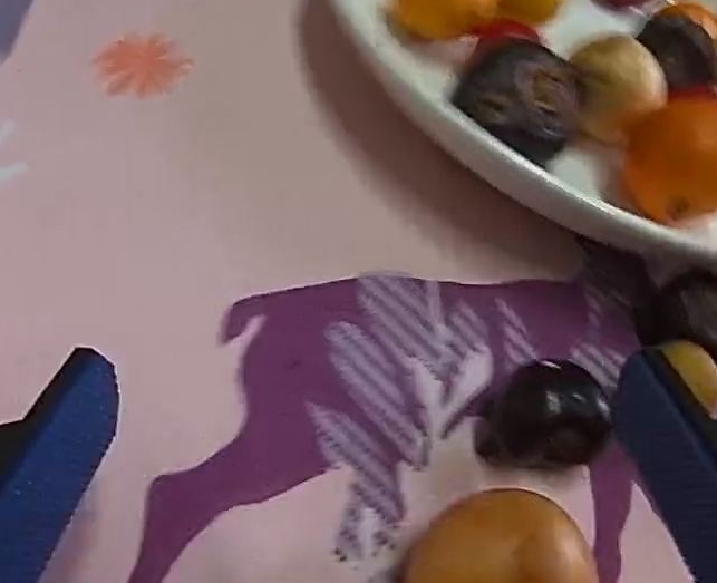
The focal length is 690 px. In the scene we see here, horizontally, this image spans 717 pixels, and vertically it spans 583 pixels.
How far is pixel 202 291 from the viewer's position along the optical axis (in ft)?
0.607

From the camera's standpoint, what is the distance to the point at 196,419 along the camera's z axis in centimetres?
16.5

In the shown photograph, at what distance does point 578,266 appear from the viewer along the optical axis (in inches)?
8.65

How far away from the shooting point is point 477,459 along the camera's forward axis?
176 mm

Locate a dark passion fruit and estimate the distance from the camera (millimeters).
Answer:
(544, 428), 162 millimeters

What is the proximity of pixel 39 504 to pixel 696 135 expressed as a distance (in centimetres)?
20.6

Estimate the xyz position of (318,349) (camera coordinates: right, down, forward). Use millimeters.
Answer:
(-11, 16, 184)

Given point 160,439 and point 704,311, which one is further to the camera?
point 704,311

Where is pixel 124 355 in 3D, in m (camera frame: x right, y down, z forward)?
(-0.060, 0.018, 0.169)

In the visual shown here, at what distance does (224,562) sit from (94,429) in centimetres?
5.8

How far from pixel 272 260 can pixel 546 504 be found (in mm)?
101

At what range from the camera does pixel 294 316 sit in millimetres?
188

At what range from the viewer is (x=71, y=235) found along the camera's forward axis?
184 millimetres

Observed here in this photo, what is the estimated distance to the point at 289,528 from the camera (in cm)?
15.5

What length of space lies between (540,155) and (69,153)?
15.0cm

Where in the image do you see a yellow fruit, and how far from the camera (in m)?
(500, 579), 0.130 m

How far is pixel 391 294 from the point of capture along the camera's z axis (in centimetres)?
19.8

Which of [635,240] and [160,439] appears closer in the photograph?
[160,439]

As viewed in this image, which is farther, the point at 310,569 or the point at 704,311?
the point at 704,311
